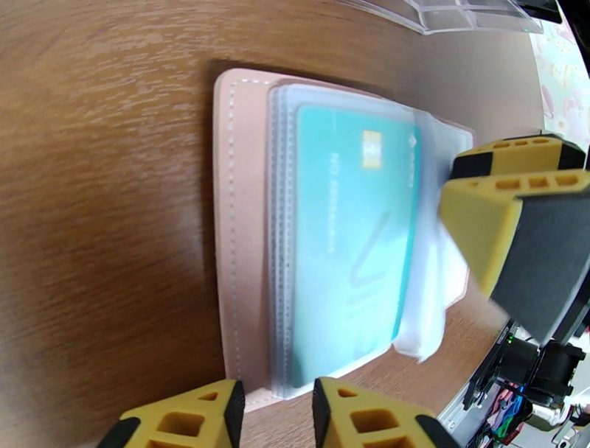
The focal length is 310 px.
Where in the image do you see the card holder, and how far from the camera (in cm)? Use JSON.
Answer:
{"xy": [239, 221], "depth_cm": 7.7}

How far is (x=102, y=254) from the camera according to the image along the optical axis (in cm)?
6.3

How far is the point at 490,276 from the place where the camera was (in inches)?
3.11

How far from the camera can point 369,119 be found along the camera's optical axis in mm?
87

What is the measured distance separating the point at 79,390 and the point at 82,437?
21 millimetres

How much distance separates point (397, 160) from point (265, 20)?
62 mm

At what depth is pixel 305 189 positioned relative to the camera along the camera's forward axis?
0.260ft

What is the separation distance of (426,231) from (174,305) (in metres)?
0.093

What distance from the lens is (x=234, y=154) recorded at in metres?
0.073

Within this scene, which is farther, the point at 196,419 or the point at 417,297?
the point at 417,297

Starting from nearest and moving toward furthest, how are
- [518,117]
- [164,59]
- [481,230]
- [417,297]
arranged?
[164,59]
[481,230]
[417,297]
[518,117]

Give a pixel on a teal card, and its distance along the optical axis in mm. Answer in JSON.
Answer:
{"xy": [354, 243], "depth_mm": 92}

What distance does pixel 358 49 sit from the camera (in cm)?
9.2

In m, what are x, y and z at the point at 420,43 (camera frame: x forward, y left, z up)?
(0.112, -0.064, 0.087)

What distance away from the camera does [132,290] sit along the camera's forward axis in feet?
0.224

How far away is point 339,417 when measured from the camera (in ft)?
0.210

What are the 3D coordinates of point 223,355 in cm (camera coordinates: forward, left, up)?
(8.6, 1.7, -3.7)

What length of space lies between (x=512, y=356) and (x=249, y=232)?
41.6 centimetres
